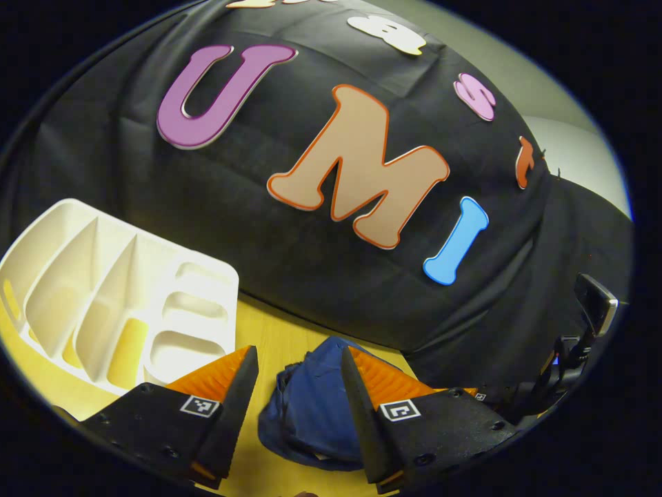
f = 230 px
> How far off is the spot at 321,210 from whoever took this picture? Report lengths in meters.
Depth: 0.445 m.
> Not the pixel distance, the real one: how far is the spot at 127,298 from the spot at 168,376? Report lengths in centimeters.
That's roughly 24.1 cm.
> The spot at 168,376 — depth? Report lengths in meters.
Estimated at 0.139 m.
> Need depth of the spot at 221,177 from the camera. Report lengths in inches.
Close to 14.5 in.
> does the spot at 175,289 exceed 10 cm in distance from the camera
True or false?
true
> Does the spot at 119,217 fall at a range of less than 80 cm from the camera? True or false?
true
